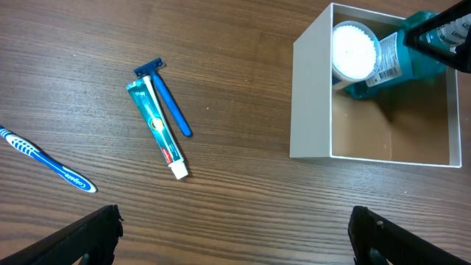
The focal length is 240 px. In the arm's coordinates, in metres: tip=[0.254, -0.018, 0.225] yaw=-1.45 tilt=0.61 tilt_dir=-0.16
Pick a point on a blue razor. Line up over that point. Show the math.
Blue razor: pixel (148, 70)
Spot straight below the gripper: (200, 179)
Gap right in the picture ≈ -0.076 m
Gap up in the picture ≈ 0.146 m
Picture right, in the arm's axes = (cos(yaw), sin(yaw)) = (cos(-1.45), sin(-1.45)) = (0.121, -0.993)
Picture up, in the arm's axes = (-sin(yaw), cos(yaw)) = (0.993, 0.121)
Move = gap right × picture right + gap up × picture up = -0.076 × (0.121, -0.993) + 0.146 × (0.993, 0.121) = (0.136, 0.093) m
Goal = tip + move = (0.254, -0.018) + (0.136, 0.093) = (0.390, 0.075) m
Distance to move = √(0.136² + 0.093²) = 0.165 m
Already lined up (within 0.02 m)? 0.165 ≥ 0.02, so no
